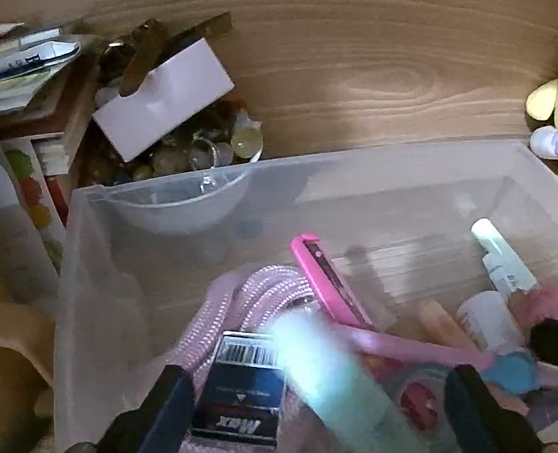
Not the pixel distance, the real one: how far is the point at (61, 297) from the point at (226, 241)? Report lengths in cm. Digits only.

10.6

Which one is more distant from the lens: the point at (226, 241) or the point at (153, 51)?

point at (226, 241)

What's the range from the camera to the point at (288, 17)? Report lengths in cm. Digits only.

25.8

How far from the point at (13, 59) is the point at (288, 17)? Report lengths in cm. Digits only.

18.3

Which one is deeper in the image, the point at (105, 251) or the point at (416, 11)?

point at (416, 11)

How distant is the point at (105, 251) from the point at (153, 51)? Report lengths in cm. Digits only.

10.3

